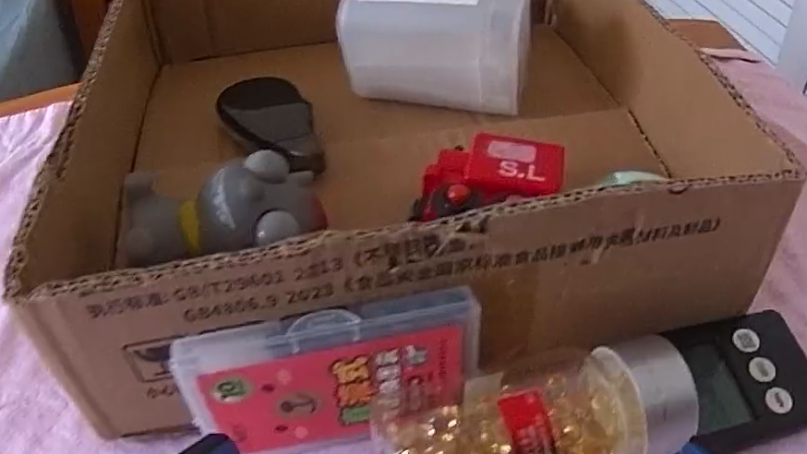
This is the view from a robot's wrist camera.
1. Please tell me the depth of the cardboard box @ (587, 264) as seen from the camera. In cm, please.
20.6 cm or so.
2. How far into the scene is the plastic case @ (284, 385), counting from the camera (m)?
0.191 m or so.
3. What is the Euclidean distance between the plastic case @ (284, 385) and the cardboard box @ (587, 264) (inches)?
Just about 3.8 in.
